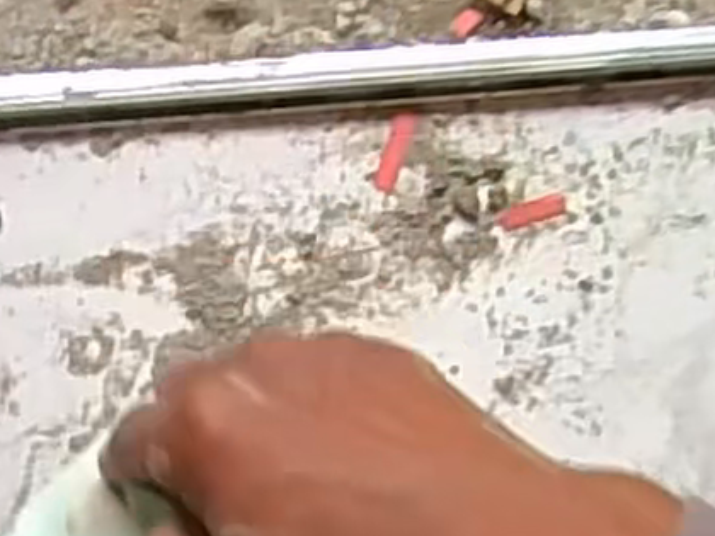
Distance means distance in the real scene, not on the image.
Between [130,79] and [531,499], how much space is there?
294 mm

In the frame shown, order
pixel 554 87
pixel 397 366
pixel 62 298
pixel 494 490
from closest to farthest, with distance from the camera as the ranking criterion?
pixel 494 490 < pixel 397 366 < pixel 62 298 < pixel 554 87

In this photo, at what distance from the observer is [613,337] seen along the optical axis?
1.866 ft

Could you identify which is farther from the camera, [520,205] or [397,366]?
[520,205]

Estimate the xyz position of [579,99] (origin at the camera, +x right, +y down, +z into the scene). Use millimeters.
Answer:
(101, -77, 581)

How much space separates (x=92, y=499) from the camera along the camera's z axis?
1.285ft

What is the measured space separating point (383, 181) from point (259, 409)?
25.4 cm

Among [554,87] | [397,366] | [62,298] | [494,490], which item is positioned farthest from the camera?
[554,87]

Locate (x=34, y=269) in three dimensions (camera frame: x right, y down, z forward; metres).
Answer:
(-0.136, 0.001, 0.520)

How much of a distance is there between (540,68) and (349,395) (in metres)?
0.272

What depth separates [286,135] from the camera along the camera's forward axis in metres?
0.552

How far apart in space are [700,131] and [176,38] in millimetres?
254

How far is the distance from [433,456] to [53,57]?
36.8 centimetres

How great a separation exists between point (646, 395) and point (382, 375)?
263 mm

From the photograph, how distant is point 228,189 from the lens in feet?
1.779

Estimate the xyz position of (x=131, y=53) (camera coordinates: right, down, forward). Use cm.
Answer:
(-11.1, -10.6, 61.3)

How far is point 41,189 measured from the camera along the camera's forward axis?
0.524 metres

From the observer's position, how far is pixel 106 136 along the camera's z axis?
533mm

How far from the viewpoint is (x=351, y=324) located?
21.48 inches

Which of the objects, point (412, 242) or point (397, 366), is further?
point (412, 242)

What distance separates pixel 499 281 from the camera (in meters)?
0.561

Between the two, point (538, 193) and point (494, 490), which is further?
point (538, 193)

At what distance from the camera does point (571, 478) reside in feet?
1.022
